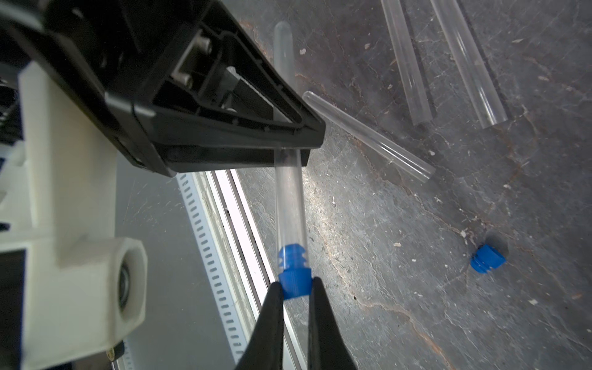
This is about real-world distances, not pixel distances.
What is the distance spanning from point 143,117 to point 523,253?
26.7 cm

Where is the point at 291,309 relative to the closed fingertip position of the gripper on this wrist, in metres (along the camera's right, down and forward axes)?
(0.000, 0.107, 0.175)

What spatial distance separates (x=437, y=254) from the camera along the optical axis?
0.632 feet

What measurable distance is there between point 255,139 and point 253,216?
208 mm

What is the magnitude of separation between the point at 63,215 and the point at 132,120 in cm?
3.4

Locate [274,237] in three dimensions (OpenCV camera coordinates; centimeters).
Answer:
(-2.2, 7.2, 27.5)

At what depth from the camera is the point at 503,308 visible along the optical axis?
0.173 meters

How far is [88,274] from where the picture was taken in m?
0.060

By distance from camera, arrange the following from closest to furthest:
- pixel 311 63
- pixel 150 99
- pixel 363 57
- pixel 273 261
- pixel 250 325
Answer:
pixel 150 99 → pixel 363 57 → pixel 311 63 → pixel 273 261 → pixel 250 325

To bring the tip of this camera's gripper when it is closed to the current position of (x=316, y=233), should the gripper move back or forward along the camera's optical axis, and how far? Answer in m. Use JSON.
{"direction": "forward", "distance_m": 0.152}

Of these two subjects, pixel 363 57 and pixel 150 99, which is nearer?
pixel 150 99

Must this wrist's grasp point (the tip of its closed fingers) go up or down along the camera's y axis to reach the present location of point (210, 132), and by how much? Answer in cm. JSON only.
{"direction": "up", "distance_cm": 6.9}

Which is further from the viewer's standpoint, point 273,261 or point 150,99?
point 273,261

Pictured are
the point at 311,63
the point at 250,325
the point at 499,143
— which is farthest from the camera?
the point at 250,325

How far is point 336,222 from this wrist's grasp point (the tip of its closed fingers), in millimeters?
149

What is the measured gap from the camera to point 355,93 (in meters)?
0.218

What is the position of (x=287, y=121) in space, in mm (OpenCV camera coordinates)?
(-2, -27, 106)

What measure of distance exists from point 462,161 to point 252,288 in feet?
0.945

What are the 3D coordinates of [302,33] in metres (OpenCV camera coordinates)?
(0.013, -0.158, 0.241)

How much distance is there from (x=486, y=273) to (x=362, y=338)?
0.447ft

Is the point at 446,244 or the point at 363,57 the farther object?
the point at 363,57

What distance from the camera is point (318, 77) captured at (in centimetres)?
23.5

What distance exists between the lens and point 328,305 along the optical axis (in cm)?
8.0

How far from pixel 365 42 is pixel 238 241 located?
28.3cm

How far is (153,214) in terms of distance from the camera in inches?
15.71

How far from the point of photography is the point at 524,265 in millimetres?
166

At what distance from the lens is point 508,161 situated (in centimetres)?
16.6
